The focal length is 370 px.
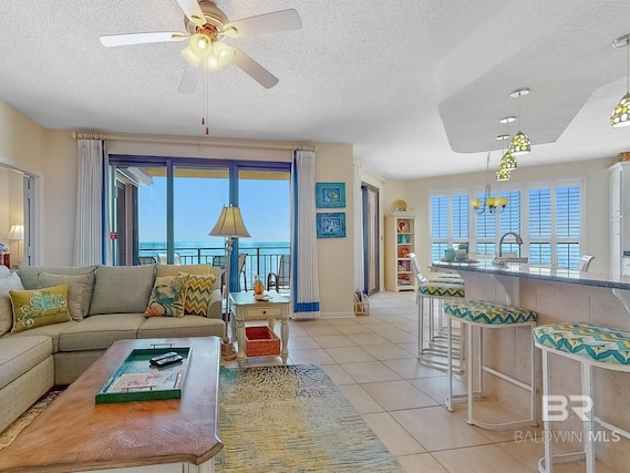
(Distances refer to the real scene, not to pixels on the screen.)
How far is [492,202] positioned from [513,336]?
4.21m

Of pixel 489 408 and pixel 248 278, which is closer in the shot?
pixel 489 408

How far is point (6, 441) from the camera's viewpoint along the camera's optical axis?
2080mm

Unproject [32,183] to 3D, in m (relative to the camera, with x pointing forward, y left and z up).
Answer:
(4.48, 3.51, 0.66)

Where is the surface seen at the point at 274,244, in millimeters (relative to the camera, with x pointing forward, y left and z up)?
(6378, 718, -135)

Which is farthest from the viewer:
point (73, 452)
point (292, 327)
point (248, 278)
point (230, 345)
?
point (248, 278)

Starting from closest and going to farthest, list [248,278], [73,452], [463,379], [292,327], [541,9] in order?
[73,452] < [541,9] < [463,379] < [292,327] < [248,278]

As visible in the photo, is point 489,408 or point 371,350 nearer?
point 489,408

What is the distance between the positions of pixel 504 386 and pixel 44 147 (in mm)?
5622

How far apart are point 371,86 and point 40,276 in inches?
137

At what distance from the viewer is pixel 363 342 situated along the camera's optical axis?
4160 mm

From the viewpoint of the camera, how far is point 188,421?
1.40 meters

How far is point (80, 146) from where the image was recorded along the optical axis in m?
4.63

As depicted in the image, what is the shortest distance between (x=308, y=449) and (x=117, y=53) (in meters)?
3.09

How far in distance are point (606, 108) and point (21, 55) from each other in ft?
18.5

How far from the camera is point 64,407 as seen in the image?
151 cm

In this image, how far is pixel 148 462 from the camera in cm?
119

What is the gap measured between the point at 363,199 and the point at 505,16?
5242 millimetres

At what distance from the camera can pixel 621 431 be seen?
1.77 metres

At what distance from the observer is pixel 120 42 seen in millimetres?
2092

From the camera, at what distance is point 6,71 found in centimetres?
306

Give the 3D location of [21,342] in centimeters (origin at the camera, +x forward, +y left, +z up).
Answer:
(248, 202, -73)

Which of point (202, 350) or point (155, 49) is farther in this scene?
point (155, 49)
